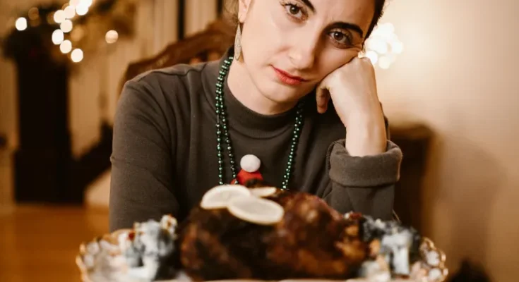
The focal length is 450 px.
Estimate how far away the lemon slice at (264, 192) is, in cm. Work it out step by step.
Opposite edges: (250, 191), (276, 189)
Actual size ≈ 3.0 cm
Size in the image = √((276 − 250)² + (191 − 189)²) = 26 px
Depth = focal length × actual size / size in the image = 450 × 3.0 / 26 = 51.9 cm
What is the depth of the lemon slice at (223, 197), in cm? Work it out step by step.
Opposite edges: (201, 207), (244, 186)
Actual size ≈ 5.1 cm
Size in the image = √((244 − 201)² + (207 − 186)²) = 48 px
Depth = focal length × actual size / size in the image = 450 × 5.1 / 48 = 47.8 cm
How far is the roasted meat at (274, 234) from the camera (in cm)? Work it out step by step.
Opposite edges: (179, 245), (369, 245)
Actual size ≈ 18.2 cm
Size in the image = 369 − 179 = 190 px
Depth = focal length × actual size / size in the image = 450 × 18.2 / 190 = 43.1 cm
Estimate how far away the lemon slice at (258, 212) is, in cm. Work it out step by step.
Opposite edges: (227, 203), (282, 216)
Actual size ≈ 5.7 cm
Size in the image = √((282 − 227)² + (216 − 203)²) = 57 px
Depth = focal length × actual size / size in the image = 450 × 5.7 / 57 = 45.0 cm
